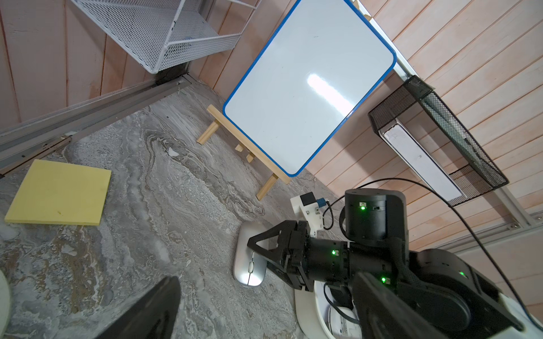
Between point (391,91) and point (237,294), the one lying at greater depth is point (391,91).
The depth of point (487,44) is 42.9 centimeters.
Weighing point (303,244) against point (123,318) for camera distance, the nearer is point (123,318).
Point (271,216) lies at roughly 43.2 centimeters from the camera.
